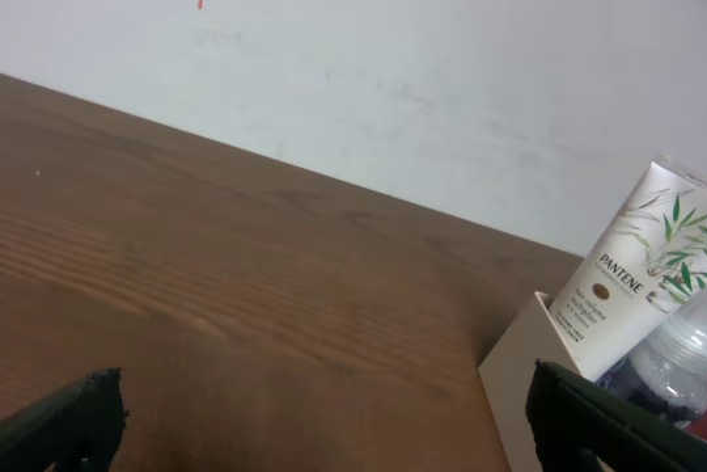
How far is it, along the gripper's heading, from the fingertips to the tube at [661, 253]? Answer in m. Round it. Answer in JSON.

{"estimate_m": 0.15}

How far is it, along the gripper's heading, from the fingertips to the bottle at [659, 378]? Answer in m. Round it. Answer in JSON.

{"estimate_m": 0.13}

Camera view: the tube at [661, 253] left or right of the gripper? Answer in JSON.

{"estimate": "right"}

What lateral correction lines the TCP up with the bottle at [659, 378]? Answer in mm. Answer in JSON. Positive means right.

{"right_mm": 213}

